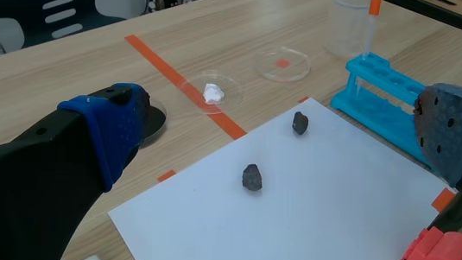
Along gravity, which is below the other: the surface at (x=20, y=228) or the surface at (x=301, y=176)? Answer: It's the surface at (x=301, y=176).
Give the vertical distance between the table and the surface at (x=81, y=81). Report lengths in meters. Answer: Its height is 0.000 m.
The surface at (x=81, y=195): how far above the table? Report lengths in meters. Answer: Its height is 0.226 m.
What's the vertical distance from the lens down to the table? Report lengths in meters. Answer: The camera is at 0.300 m.
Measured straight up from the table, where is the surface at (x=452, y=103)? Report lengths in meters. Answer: Its height is 0.244 m.
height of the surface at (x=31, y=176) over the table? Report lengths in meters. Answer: It's 0.243 m up.
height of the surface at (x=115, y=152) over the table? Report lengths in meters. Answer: Its height is 0.225 m.
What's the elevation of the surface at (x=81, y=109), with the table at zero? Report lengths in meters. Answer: It's 0.242 m up.
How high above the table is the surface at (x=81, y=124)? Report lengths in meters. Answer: Its height is 0.240 m.
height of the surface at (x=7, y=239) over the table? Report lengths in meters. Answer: It's 0.238 m up.
